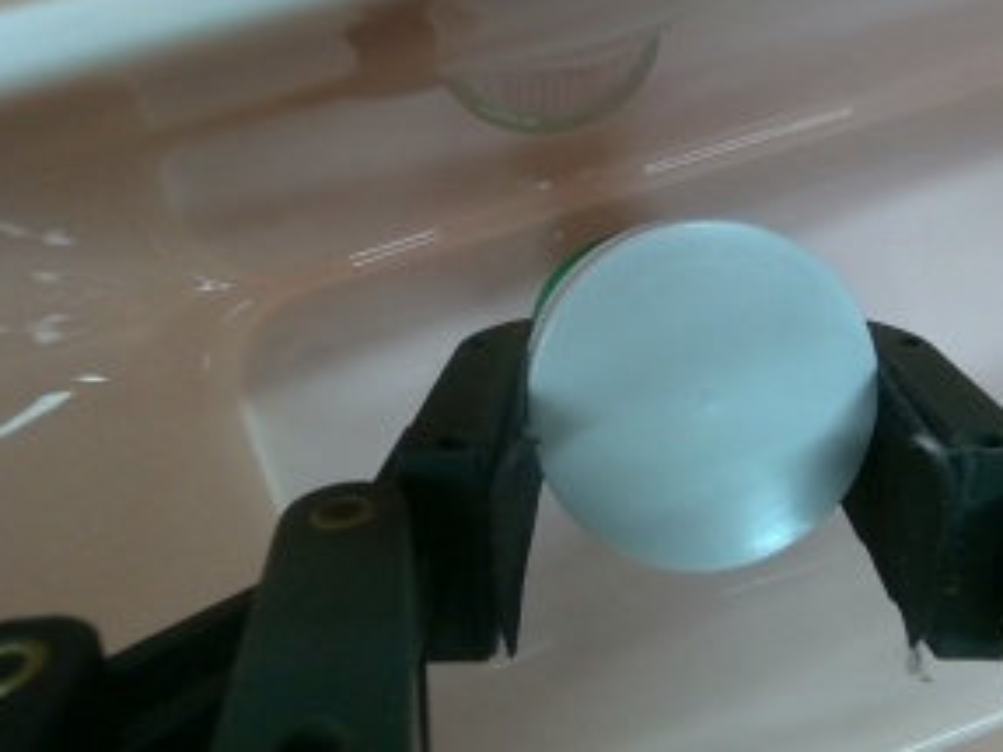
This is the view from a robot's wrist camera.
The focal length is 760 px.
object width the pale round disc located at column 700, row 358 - 4.0 cm
